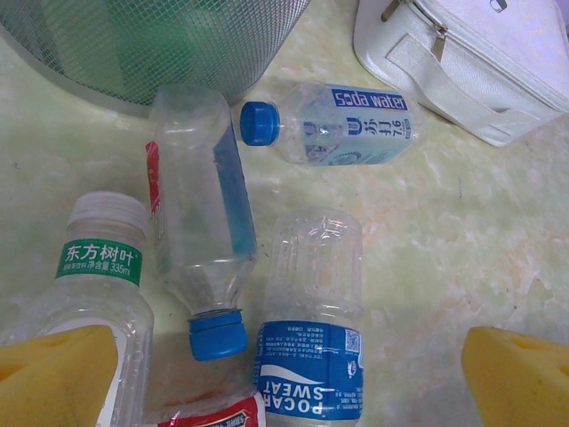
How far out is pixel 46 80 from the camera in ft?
0.773

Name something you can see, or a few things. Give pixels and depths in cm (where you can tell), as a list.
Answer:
- Pocari Sweat bottle (311,320): 19.3 cm
- soda water bottle (342,124)

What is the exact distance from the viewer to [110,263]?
173 millimetres

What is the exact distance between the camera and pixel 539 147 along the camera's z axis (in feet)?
1.637

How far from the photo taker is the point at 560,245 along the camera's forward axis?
1.414 ft

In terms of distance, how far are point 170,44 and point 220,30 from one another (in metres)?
0.029

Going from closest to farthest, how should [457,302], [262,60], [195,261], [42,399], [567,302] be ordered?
[42,399] → [195,261] → [262,60] → [457,302] → [567,302]

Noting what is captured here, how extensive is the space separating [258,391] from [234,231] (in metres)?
0.085

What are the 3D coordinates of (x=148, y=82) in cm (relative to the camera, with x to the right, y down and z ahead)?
(-8.6, -8.3, 22.0)

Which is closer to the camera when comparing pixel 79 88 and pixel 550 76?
pixel 79 88

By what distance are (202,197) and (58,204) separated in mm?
91

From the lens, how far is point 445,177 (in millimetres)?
382

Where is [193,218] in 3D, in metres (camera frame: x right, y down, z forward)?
(-0.051, 0.003, 0.195)

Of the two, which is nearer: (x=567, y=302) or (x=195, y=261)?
(x=195, y=261)

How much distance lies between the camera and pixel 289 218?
235 mm

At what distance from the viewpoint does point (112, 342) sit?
9.4 cm

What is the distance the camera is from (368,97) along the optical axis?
28.3 cm
